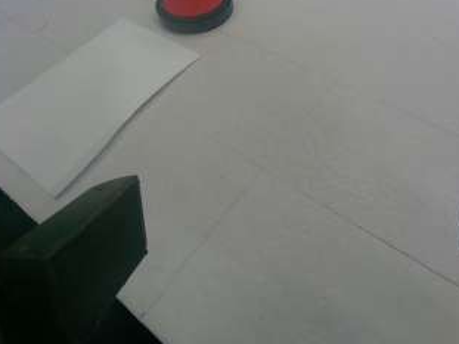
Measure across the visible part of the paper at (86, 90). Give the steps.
Physical span ~ 15.1 cm
Edges: (13, 162), (148, 30)
Span in the image = sqrt((148 - 13)**2 + (162 - 30)**2) = 189 px
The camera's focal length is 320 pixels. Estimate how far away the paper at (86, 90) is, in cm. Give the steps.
Depth = focal length * physical span / span in the image = 320 * 15.1 / 189 = 25.6 cm
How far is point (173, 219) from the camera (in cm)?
19.2
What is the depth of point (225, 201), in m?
0.196
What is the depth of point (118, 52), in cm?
27.1
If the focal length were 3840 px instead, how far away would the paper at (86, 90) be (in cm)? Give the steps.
Depth = focal length * physical span / span in the image = 3840 * 15.1 / 189 = 306.8 cm
